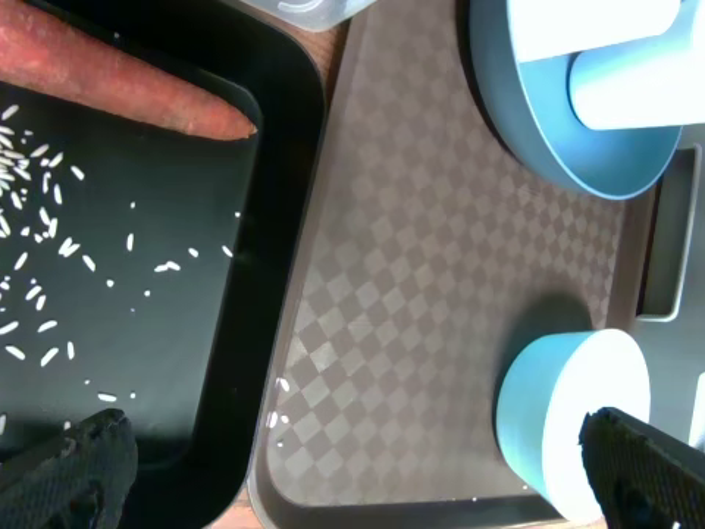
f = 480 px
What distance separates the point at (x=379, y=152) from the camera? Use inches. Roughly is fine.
Estimated at 10 in.
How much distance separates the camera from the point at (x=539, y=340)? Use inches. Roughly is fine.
Roughly 13 in.
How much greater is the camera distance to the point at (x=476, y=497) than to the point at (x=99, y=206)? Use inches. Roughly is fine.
Looks like 5 in.
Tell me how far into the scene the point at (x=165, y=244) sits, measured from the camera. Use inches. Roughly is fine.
Depth: 7 in.
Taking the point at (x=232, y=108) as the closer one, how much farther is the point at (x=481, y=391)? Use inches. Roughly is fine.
About 4 in.
